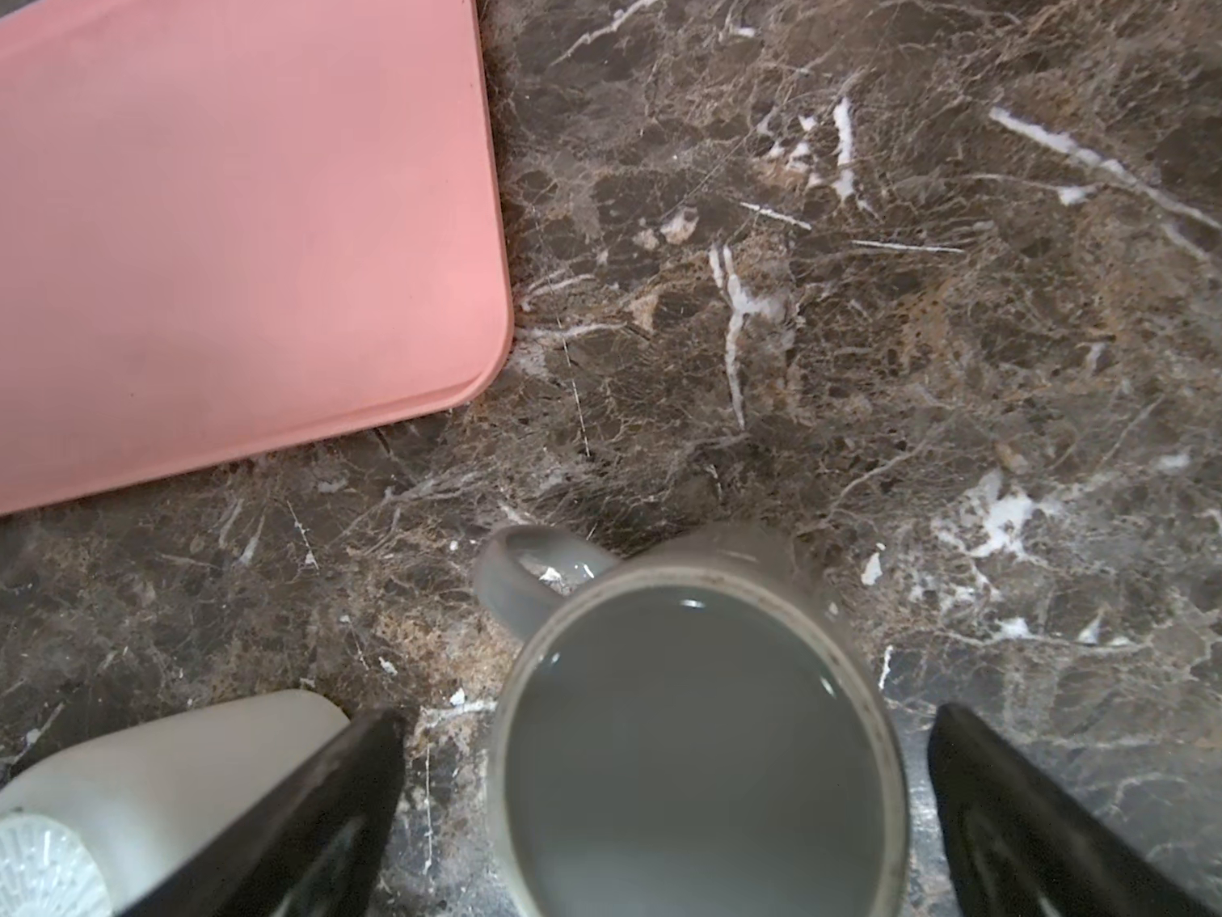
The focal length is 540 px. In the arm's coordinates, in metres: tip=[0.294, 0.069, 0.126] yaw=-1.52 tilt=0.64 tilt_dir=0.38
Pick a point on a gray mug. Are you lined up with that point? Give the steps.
Gray mug: pixel (699, 787)
Spot straight below the gripper: (663, 727)
Offset right in the picture ≈ 0.007 m
Offset up in the picture ≈ -0.009 m
Picture right, in the arm's axes = (cos(yaw), sin(yaw)) = (cos(-1.52), sin(-1.52)) = (0.051, -0.999)
Picture up, in the arm's axes = (-sin(yaw), cos(yaw)) = (0.999, 0.051)
Move = offset right × picture right + offset up × picture up = 0.007 × (0.051, -0.999) + (-0.009) × (0.999, 0.051) = (-0.009, -0.007) m
Goal = tip + move = (0.294, 0.069) + (-0.009, -0.007) = (0.285, 0.062) m
Length of the move = √((-0.009)² + (-0.007)²) = 0.011 m
Lined up (within 0.02 m)? 0.011 < 0.02, so yes
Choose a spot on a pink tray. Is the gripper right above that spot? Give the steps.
Pink tray: pixel (198, 264)
Spot straight below the gripper: (663, 727)
Offset right in the picture ≈ -0.266 m
Offset up in the picture ≈ 0.153 m
Picture right, in the arm's axes = (cos(yaw), sin(yaw)) = (cos(-1.52), sin(-1.52)) = (0.051, -0.999)
Picture up, in the arm's axes = (-sin(yaw), cos(yaw)) = (0.999, 0.051)
Move = offset right × picture right + offset up × picture up = -0.266 × (0.051, -0.999) + 0.153 × (0.999, 0.051) = (0.139, 0.274) m
Goal = tip + move = (0.294, 0.069) + (0.139, 0.274) = (0.433, 0.343) m
Length of the move = √(0.139² + 0.274²) = 0.307 m
Lined up (within 0.02 m)? 0.307 ≥ 0.02, so no
